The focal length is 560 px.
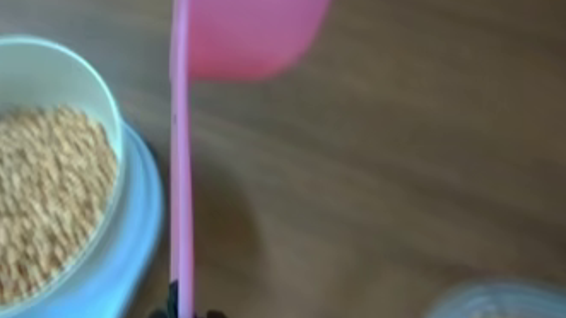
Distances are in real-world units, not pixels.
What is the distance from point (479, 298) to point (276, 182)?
0.15 meters

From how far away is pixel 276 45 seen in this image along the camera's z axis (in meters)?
0.13

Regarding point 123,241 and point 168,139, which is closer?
point 123,241

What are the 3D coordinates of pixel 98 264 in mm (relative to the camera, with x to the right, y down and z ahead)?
(-107, 61, 312)

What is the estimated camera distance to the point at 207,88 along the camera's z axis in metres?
0.41

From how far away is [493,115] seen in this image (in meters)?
0.39

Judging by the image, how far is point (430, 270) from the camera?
0.35 m

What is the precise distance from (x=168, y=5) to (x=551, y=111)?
0.931 ft

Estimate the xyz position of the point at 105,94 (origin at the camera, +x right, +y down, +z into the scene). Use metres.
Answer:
(-0.099, -0.036, 0.298)

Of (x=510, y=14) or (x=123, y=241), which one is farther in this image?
(x=510, y=14)

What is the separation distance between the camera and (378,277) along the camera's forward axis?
13.89 inches

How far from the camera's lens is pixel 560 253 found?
0.35 metres

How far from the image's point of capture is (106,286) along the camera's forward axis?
1.098 feet

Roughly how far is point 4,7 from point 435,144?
1.215ft

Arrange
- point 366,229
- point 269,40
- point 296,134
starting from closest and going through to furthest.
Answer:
point 269,40, point 366,229, point 296,134

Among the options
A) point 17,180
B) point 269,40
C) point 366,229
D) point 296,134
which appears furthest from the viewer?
point 296,134

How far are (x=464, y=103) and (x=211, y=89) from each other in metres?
0.17

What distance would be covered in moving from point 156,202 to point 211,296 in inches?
2.72

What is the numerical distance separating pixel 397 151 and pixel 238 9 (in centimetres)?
27.7

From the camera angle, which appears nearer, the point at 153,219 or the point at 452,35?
the point at 153,219

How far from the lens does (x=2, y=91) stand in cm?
34.0

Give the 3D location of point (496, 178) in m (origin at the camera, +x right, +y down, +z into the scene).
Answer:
(0.131, 0.012, 0.372)

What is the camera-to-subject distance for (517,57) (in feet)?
1.32
